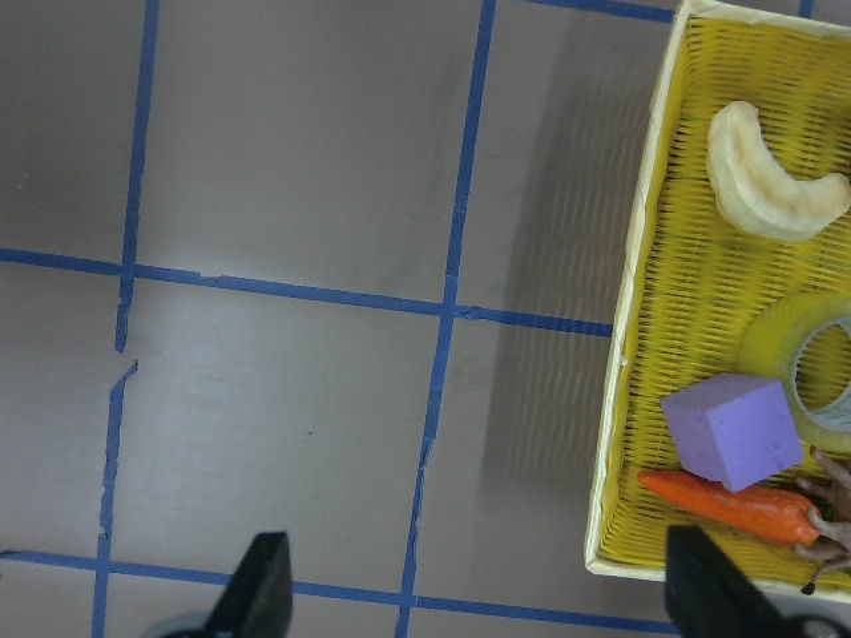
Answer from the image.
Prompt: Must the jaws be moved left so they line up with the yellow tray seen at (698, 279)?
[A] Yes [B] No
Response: B

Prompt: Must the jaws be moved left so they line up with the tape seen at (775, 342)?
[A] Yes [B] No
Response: B

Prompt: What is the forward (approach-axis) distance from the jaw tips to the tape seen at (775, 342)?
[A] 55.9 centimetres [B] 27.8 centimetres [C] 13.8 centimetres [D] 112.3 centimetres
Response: B

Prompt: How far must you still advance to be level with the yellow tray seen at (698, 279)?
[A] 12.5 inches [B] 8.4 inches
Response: A

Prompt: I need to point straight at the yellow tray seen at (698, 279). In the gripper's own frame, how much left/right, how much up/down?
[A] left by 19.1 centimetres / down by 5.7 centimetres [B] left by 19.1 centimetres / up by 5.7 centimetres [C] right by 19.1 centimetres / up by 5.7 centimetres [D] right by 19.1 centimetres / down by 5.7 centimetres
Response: C

